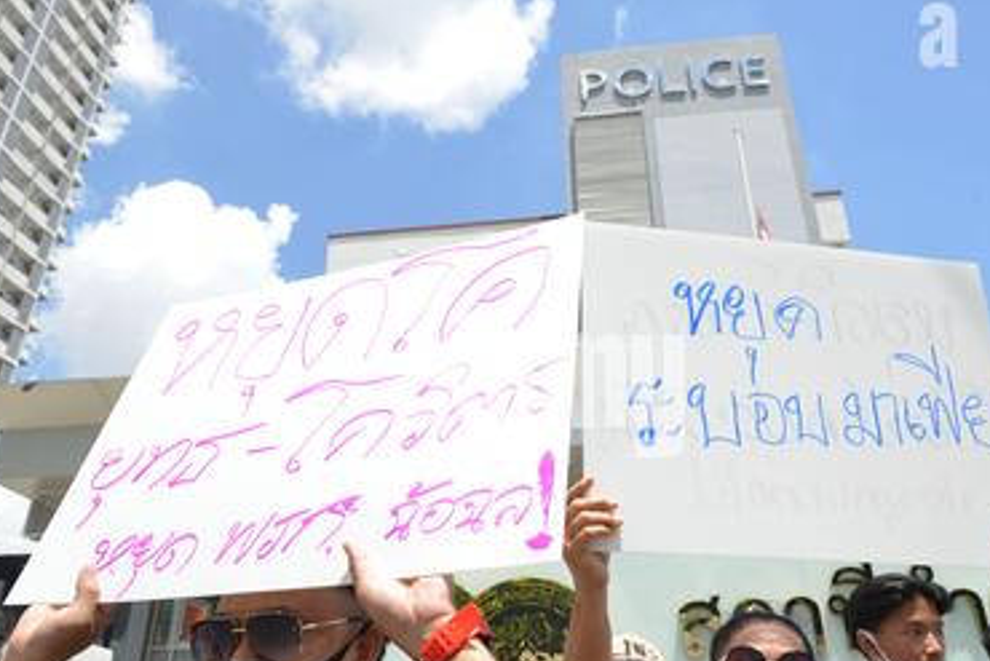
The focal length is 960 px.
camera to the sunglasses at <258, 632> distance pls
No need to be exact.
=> 807mm.
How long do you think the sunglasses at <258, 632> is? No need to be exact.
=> 148mm.
